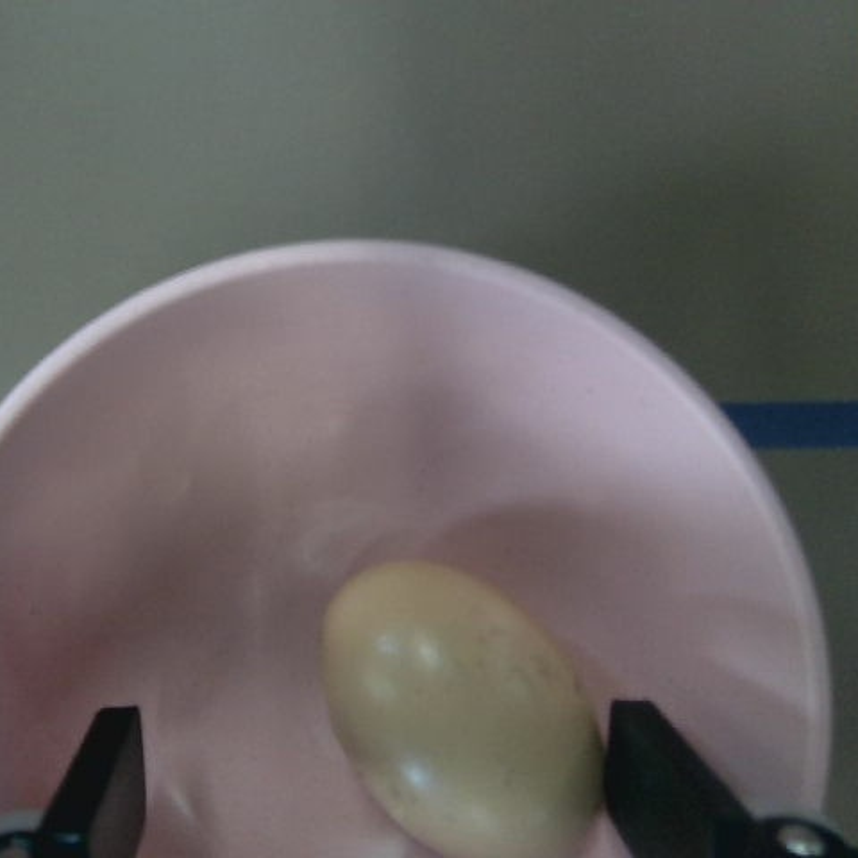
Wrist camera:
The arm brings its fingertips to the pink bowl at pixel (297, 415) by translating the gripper 1 centimetre to the left, 6 centimetres up and 0 centimetres forward.
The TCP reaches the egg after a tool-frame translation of 1 centimetre to the right, 1 centimetre up and 2 centimetres back.
